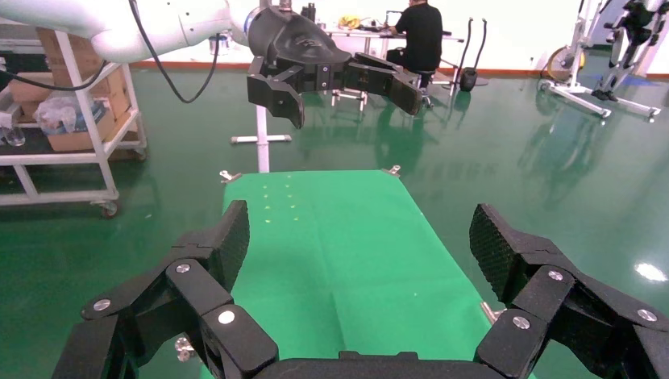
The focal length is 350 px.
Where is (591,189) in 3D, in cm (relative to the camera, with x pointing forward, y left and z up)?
(240.9, -179.5, 0.3)

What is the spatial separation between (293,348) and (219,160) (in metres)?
1.909

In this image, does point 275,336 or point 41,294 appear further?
point 41,294

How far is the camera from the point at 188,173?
7.326 feet

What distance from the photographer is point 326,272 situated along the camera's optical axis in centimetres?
83.6

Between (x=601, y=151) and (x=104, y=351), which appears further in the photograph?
(x=601, y=151)

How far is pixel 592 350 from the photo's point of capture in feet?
0.299

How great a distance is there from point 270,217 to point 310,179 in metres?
0.232

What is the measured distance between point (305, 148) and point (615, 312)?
2.803 metres

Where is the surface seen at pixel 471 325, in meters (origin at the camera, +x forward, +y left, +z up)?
(0.713, -0.281, -0.280)

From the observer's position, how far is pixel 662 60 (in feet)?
14.470

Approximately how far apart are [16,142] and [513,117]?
12.445ft

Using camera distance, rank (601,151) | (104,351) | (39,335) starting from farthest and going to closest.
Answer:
(601,151) > (39,335) > (104,351)

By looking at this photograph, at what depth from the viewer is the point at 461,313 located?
0.739 metres

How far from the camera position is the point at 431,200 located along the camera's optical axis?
2257mm

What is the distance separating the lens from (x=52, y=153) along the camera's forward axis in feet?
5.305

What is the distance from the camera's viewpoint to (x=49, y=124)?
5.113 feet

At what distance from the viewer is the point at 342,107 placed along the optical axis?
364.8 cm

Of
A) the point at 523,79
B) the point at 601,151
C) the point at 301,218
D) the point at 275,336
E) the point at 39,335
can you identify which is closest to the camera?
the point at 275,336

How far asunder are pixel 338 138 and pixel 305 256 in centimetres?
222.2

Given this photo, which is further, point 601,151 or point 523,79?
point 523,79

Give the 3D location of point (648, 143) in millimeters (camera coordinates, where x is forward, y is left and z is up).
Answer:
(3055, -2791, 412)

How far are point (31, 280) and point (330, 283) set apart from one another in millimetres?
1439
